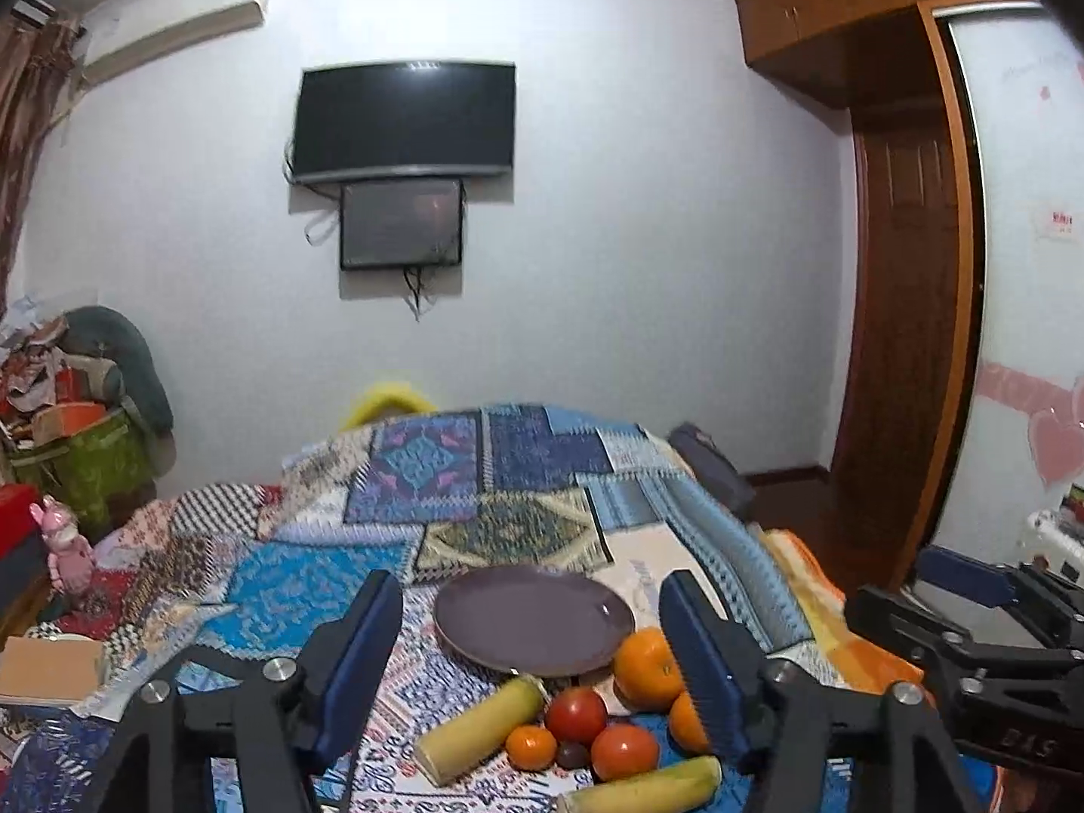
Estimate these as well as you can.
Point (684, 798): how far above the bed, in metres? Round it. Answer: approximately 0.00 m
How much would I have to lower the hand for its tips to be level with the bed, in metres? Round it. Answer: approximately 0.20 m
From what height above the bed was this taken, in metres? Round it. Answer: approximately 0.27 m
